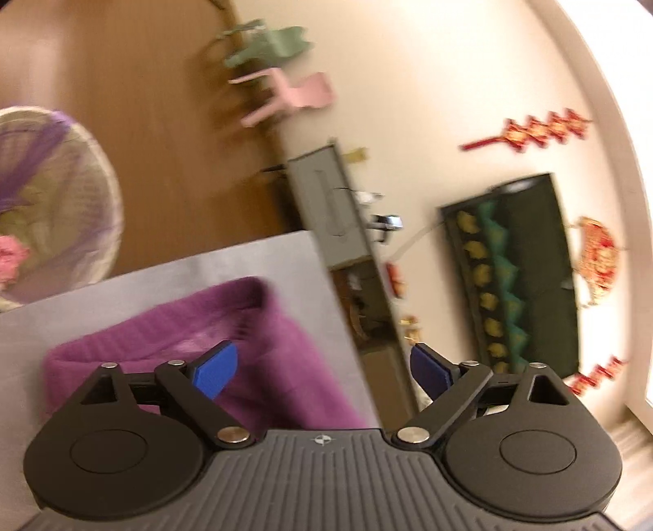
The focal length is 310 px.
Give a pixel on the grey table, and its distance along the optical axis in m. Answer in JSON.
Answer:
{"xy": [122, 302], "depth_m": 0.160}

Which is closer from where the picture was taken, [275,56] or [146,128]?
[146,128]

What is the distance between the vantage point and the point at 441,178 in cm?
174.9

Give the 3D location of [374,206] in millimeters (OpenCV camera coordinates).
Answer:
(322, -435, 1874)

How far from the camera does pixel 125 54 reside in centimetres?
77.9

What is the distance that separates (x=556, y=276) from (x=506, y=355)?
626mm

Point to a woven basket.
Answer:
[61,213]

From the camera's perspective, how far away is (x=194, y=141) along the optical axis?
1168 millimetres

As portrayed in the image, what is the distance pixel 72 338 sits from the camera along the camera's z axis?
12.0 cm

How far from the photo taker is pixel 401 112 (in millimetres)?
1728

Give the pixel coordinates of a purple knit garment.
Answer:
(253, 347)

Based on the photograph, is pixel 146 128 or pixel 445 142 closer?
pixel 146 128

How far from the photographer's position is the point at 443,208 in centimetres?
169.5

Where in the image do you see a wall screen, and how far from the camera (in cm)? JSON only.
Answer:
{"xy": [514, 274], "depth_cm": 163.7}

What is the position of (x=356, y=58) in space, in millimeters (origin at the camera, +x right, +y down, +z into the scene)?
(233, -1499, 1714)

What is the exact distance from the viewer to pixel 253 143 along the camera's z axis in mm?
1731

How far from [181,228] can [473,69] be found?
2033 millimetres

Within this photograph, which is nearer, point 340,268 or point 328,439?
point 328,439

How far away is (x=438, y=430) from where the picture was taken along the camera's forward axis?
0.061m

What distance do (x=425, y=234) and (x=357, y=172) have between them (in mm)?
585

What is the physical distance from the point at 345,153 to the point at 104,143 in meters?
1.480
